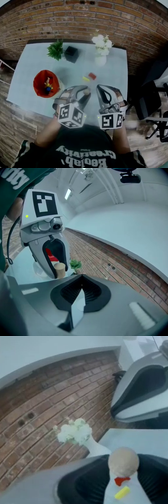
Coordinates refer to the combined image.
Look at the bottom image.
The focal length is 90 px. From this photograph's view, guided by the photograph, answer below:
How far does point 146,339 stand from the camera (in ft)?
3.62

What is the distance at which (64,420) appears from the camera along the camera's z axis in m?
0.66

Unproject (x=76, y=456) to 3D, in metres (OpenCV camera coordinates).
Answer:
(-0.064, 0.267, 0.683)

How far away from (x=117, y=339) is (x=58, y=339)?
2.263ft

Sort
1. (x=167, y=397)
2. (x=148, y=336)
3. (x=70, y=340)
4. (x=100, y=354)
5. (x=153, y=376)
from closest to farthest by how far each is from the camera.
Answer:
(x=167, y=397) < (x=153, y=376) < (x=70, y=340) < (x=100, y=354) < (x=148, y=336)

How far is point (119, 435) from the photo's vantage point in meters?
0.60

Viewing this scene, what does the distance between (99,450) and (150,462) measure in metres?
0.40

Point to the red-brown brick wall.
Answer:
[14,438]

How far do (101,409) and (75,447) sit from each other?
38.8 cm

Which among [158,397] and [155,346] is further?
[155,346]

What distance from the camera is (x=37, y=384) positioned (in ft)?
1.91

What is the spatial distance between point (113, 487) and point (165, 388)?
17.37 inches

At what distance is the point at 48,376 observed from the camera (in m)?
0.61

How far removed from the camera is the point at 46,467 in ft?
1.94

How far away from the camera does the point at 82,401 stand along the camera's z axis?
2.367 ft

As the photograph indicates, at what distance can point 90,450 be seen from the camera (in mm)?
439

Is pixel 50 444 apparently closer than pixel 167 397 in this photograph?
No

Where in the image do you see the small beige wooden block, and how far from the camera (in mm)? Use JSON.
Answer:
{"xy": [124, 462], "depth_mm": 83}

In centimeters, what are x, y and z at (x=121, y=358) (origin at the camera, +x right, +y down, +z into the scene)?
(39.3, -74.8, 86.4)
